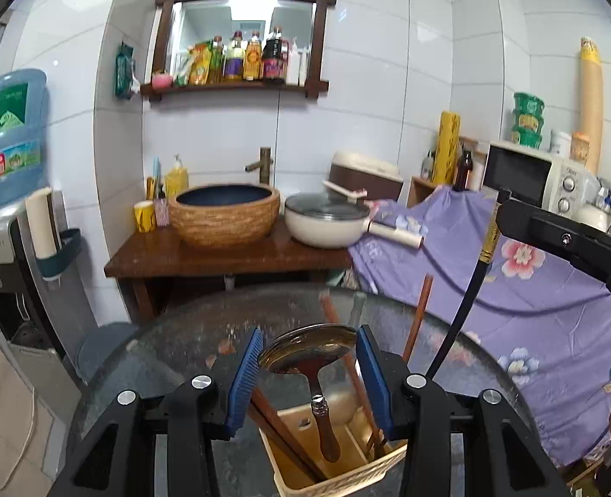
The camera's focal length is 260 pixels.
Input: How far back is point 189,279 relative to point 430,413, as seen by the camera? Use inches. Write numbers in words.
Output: Forty-two inches.
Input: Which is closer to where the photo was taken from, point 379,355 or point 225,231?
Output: Point 379,355.
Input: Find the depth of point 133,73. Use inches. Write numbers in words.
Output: Twenty-four inches.
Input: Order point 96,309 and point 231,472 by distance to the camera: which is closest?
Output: Point 231,472.
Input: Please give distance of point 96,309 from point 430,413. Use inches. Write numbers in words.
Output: Forty-three inches.
